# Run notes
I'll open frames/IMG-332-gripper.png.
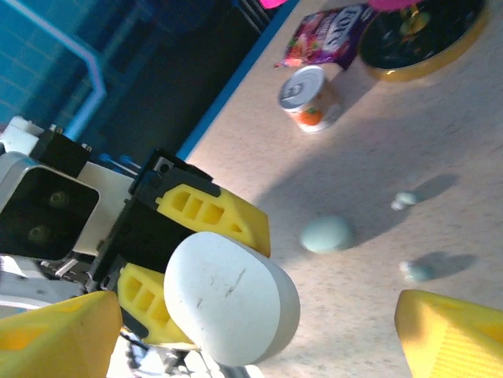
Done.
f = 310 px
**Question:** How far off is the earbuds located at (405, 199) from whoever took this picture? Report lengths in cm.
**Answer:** 32.0 cm.

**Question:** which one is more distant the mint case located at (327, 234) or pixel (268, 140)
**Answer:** Pixel (268, 140).

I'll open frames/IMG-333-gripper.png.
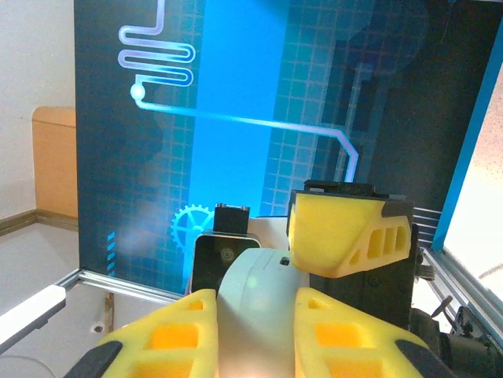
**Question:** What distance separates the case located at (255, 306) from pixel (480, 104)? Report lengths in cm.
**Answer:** 71.5 cm.

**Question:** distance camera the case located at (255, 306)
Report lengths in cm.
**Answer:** 8.6 cm.

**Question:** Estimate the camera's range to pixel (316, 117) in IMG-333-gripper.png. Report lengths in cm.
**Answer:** 70.0 cm.

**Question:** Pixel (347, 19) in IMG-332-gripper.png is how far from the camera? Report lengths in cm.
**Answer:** 49.0 cm.

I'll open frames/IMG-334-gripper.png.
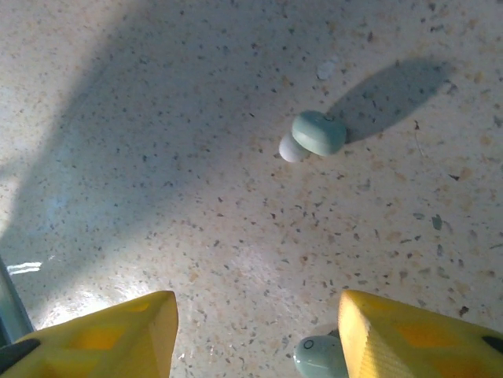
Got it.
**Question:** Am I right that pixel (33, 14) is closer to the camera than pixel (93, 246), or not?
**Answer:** No.

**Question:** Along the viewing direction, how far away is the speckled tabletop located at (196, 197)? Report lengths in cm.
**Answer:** 16.3 cm.

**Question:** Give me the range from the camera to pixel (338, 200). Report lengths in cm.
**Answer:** 12.3 cm.

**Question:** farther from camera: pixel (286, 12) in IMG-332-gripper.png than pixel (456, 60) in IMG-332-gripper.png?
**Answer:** Yes.

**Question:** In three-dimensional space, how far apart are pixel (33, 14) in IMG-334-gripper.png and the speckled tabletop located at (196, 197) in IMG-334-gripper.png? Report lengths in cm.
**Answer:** 25.7 cm.

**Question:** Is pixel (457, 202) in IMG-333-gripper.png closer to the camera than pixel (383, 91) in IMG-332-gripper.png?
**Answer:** No.

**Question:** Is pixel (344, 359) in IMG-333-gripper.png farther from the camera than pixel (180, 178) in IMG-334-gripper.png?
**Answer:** No.

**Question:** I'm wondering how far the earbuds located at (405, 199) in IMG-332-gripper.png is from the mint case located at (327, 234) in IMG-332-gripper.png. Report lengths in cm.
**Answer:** 8.8 cm.

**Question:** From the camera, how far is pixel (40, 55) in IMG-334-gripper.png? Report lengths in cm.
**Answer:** 26.5 cm.

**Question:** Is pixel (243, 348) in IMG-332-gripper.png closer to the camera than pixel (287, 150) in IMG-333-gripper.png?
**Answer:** Yes.

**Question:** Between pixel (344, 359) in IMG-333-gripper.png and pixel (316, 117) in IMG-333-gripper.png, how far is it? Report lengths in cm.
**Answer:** 68.7 cm.

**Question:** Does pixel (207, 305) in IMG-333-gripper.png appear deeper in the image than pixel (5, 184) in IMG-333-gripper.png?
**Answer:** No.

